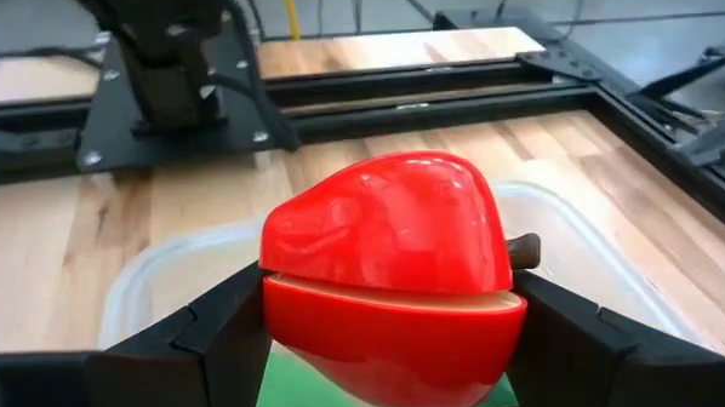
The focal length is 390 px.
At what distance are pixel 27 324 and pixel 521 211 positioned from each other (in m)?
0.298

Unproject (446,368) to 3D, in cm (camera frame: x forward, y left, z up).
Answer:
(7.7, -1.6, -3.2)

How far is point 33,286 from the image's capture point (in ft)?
0.677

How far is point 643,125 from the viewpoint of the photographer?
0.334 metres

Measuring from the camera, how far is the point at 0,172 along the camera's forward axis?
0.250m

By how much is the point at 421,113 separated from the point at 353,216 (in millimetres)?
261

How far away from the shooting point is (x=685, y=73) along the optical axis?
0.664 meters

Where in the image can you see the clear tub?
(147, 275)

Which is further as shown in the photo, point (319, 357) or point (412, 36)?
point (412, 36)

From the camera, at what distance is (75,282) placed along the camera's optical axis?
0.688 feet

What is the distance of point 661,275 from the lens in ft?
0.814

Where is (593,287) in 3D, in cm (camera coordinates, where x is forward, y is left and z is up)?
(23.7, -13.7, -5.0)

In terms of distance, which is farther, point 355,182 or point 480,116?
point 480,116

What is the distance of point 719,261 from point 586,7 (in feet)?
10.660

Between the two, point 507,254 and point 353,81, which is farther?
point 353,81

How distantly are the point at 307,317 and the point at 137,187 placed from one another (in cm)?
23.2

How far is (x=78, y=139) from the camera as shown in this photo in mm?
263

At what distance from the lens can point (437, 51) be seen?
44.2 centimetres
